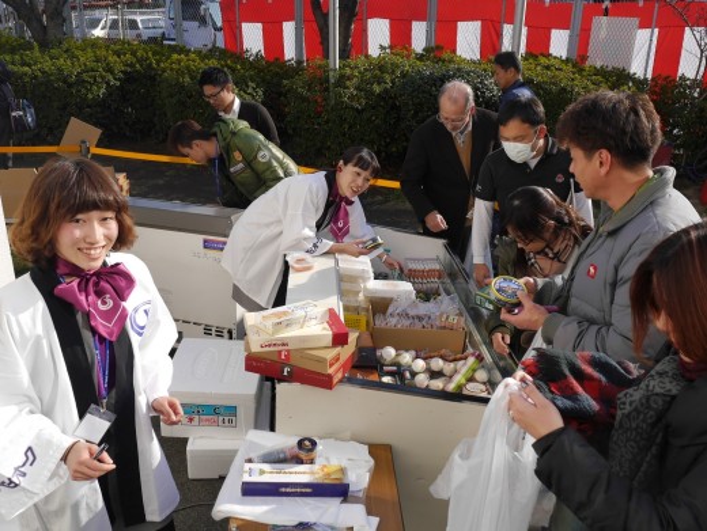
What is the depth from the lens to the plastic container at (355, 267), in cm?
328.5
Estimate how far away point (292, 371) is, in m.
2.404
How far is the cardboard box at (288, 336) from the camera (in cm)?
238.9
